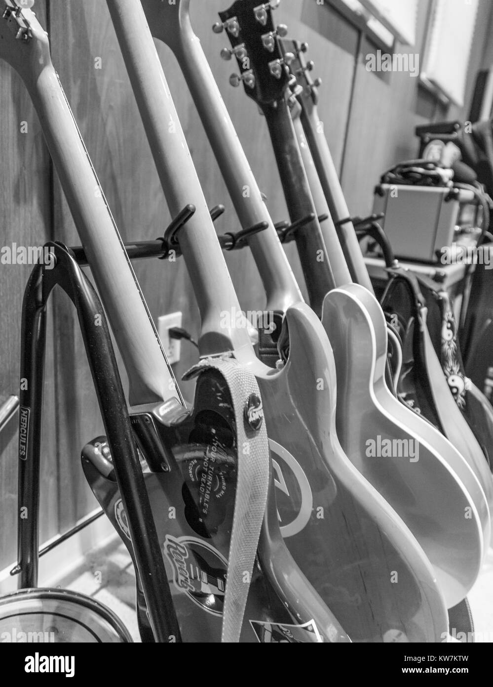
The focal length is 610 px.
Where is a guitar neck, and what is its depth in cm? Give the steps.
Pixel: (98, 230)
Opposite edges: (24, 10), (158, 401)
Size in pixels = sqrt((158 - 24)^2 + (401 - 10)^2) = 413 px
Real size ≈ 53.1 cm
Distance = focal length * real size / size in pixels = 610 * 53.1 / 413 = 78.4 cm
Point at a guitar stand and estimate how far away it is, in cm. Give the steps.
Pixel: (112, 431)
Opposite edges: (47, 244), (156, 640)
Size in pixels = sqrt((156 - 47)^2 + (640 - 244)^2) = 411 px
Real size ≈ 48.7 cm
Distance = focal length * real size / size in pixels = 610 * 48.7 / 411 = 72.3 cm
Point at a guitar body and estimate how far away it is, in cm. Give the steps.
Pixel: (339, 504)
Opposite edges: (286, 315), (394, 639)
Size in pixels = sqrt((394 - 286)^2 + (639 - 315)^2) = 342 px
Real size ≈ 46.6 cm
Distance = focal length * real size / size in pixels = 610 * 46.6 / 342 = 83.1 cm
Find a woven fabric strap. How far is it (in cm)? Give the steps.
Pixel: (245, 491)
Opposite edges: (239, 639), (241, 365)
Size in pixels = sqrt((241 - 239)^2 + (639 - 365)^2) = 274 px
Real size ≈ 30.9 cm
Distance = focal length * real size / size in pixels = 610 * 30.9 / 274 = 68.8 cm
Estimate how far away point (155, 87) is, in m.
0.865
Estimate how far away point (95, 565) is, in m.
1.092
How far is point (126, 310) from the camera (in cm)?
78.9
